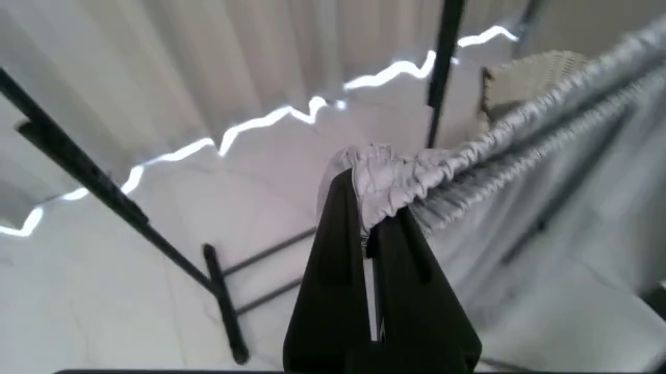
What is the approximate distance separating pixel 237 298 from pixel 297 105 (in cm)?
83.6

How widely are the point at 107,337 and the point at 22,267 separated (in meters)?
0.467

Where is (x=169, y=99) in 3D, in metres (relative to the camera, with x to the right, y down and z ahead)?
(-0.593, -0.322, 1.221)

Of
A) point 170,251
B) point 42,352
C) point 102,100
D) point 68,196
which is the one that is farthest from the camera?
point 68,196

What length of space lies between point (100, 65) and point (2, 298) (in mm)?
832

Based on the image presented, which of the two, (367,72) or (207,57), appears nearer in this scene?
(207,57)

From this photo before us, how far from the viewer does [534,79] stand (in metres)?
1.004

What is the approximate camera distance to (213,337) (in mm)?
978

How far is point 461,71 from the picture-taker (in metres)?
1.621

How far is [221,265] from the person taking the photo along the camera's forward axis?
1114mm

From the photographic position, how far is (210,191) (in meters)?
1.299

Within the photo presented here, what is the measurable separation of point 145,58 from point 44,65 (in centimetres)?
27.1

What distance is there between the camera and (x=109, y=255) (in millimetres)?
1164

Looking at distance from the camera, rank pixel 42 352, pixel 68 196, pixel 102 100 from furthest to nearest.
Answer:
pixel 68 196 > pixel 102 100 > pixel 42 352

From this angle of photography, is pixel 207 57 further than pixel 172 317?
Yes

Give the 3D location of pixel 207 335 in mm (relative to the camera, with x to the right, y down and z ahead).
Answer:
(-366, 435, 984)

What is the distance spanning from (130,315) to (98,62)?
79.6 centimetres

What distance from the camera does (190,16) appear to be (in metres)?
1.081

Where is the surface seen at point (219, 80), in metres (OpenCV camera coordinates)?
(-0.429, -0.408, 1.278)

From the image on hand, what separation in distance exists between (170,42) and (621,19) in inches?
62.49

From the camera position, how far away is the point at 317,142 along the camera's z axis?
1.411 meters

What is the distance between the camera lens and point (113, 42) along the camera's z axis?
101.9cm
